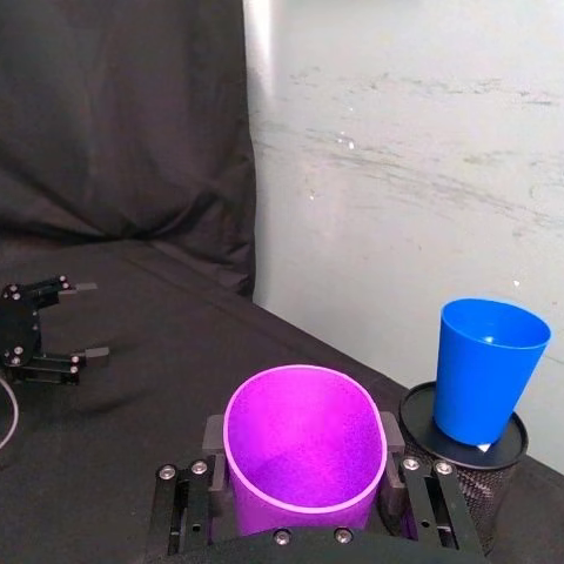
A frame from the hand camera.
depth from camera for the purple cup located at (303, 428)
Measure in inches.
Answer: 6.7
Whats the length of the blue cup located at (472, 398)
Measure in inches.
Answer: 3.7
